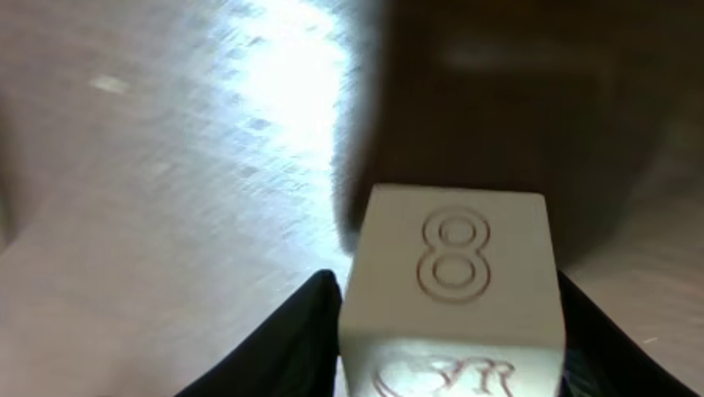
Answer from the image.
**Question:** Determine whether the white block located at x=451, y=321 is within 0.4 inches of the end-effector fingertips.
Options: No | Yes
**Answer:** No

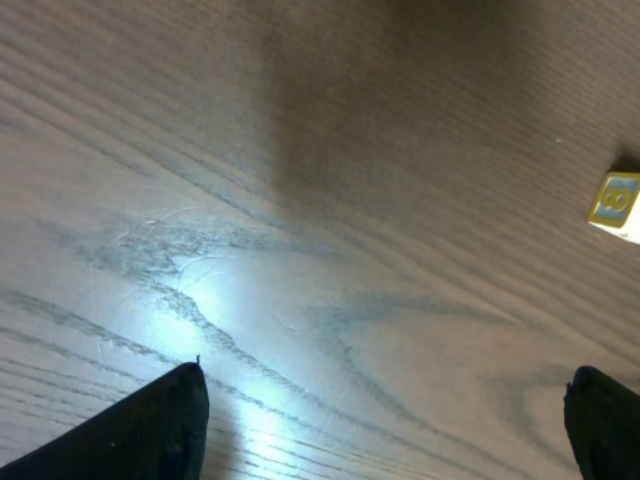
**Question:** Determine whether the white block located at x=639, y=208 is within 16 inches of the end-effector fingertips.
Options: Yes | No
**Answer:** Yes

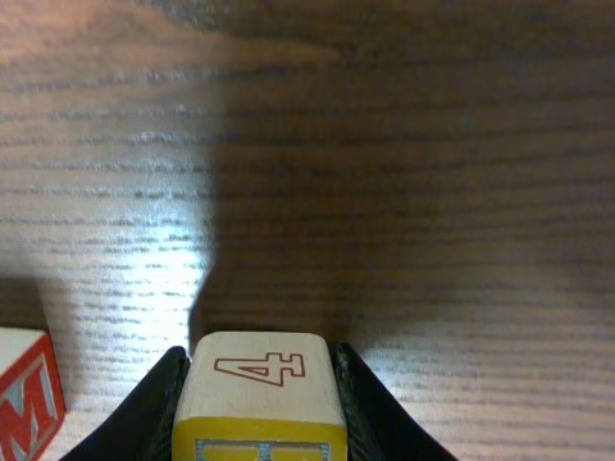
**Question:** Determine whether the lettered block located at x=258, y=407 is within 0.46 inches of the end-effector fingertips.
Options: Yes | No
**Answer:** No

